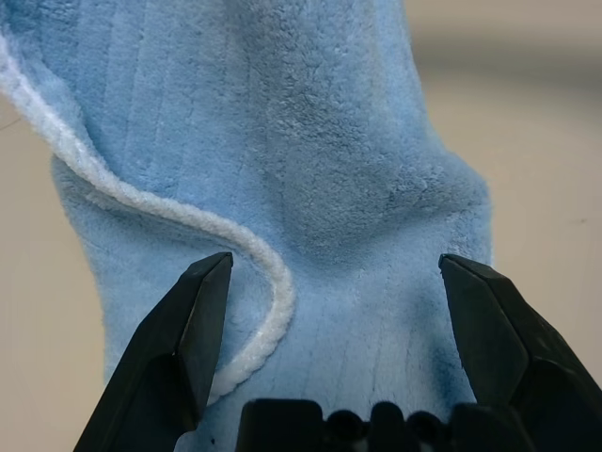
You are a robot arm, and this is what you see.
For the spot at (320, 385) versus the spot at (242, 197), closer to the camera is the spot at (320, 385).
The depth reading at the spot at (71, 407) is 6.2 inches.
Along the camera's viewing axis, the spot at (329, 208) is 5.9 inches out.
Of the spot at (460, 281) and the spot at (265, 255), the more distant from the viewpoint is the spot at (265, 255).
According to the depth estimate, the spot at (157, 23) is 5.2 inches from the camera.
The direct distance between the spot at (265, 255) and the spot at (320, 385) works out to 2.1 inches.
